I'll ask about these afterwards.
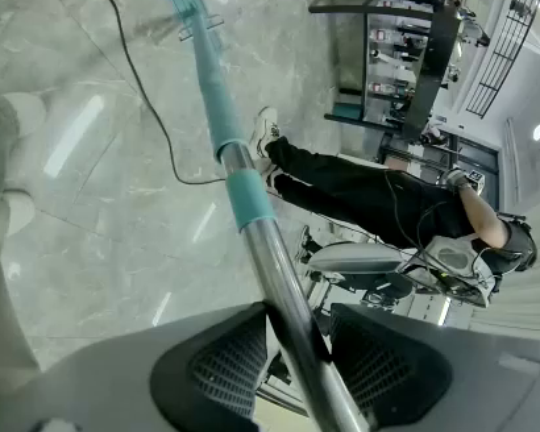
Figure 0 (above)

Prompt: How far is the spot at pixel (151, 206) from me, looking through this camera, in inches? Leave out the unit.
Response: 26.1

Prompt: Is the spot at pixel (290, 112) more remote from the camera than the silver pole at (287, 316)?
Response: yes

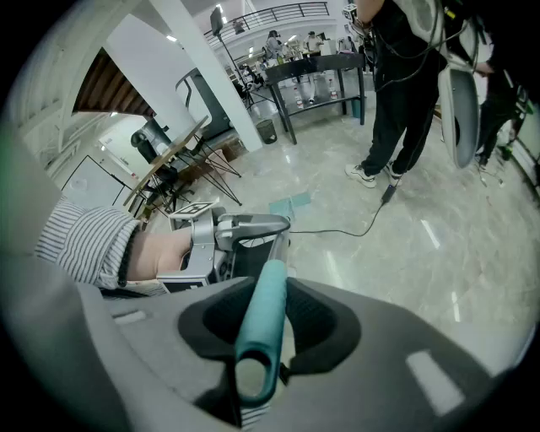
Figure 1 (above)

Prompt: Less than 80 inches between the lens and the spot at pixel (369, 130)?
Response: yes

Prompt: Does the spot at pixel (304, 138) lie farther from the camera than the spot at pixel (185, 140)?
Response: yes

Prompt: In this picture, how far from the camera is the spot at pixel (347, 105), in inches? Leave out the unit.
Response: 52.4

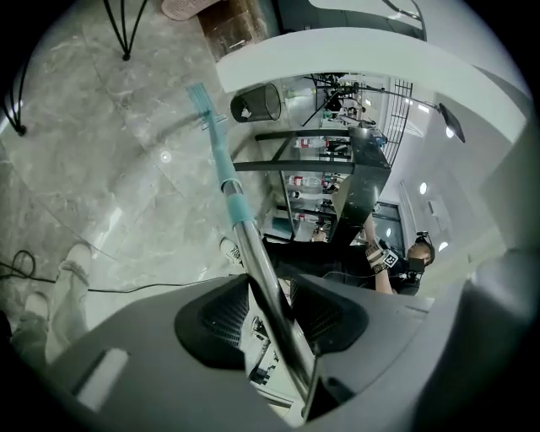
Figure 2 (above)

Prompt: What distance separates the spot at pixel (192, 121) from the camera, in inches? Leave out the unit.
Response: 19.1

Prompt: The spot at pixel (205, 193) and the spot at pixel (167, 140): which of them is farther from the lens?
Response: spot at pixel (205, 193)

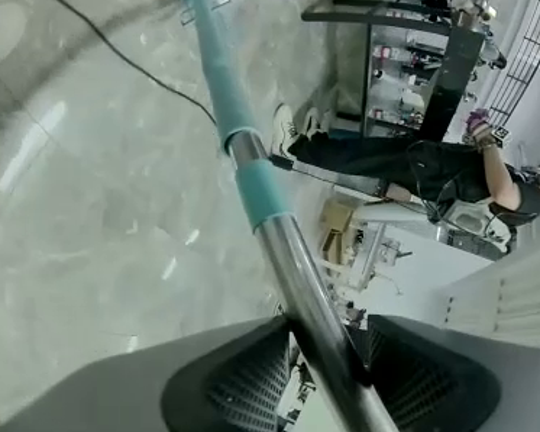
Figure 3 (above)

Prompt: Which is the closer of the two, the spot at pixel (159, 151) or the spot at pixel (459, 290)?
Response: spot at pixel (159, 151)

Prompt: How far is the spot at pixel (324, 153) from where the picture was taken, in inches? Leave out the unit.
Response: 42.0

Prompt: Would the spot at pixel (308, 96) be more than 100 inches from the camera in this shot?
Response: no

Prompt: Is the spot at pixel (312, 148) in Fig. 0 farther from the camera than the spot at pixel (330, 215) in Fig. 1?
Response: yes

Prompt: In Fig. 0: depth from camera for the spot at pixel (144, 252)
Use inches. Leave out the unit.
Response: 27.2

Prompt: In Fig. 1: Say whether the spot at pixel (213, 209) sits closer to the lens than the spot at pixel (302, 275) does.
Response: yes

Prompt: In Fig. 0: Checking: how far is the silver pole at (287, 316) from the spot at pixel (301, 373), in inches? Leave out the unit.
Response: 1.1

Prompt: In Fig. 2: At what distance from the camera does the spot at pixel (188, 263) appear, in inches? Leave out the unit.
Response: 24.3

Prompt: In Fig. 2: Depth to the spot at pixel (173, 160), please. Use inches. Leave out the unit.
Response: 18.4

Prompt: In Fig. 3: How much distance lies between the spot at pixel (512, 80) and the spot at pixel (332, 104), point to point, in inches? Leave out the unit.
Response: 288.7

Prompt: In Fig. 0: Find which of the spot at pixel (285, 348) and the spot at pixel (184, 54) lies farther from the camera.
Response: spot at pixel (184, 54)

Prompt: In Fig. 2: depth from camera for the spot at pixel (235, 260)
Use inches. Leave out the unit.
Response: 34.9

